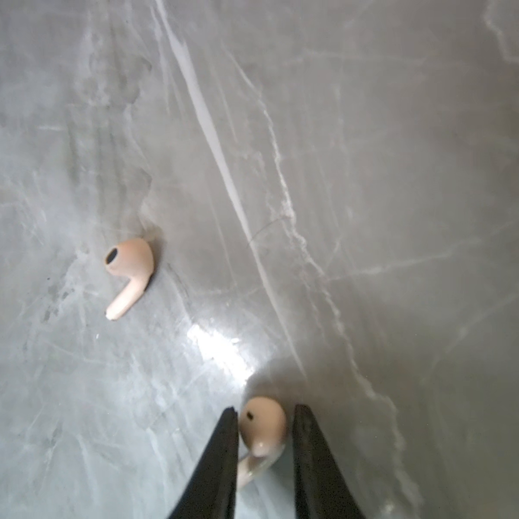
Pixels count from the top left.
- Fingertips to the bud, what's the distance?
- Approximately 0.3 cm
